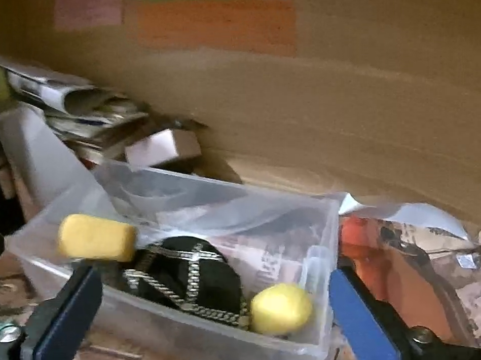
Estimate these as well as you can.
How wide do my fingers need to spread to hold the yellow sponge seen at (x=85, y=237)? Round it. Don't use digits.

Three centimetres.

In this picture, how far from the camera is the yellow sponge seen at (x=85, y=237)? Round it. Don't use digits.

Twenty-four centimetres.

